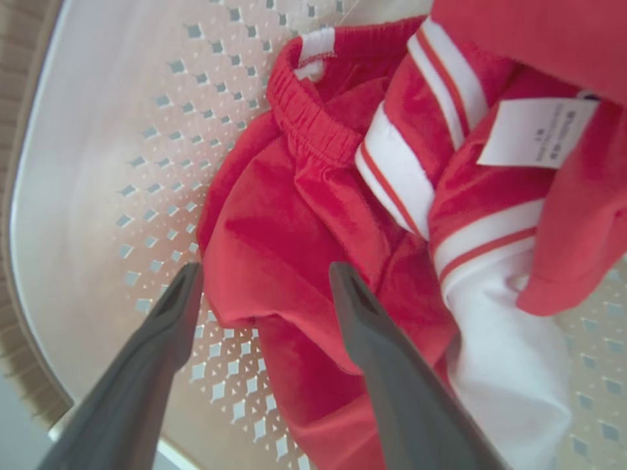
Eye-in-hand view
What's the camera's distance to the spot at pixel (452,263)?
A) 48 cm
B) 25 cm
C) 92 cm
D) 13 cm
D)

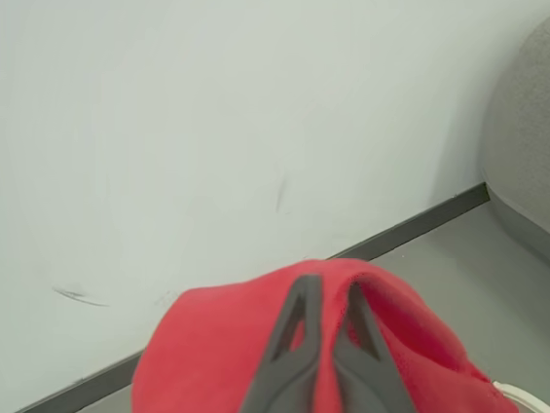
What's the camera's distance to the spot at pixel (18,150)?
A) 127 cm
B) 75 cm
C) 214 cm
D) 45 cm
D)

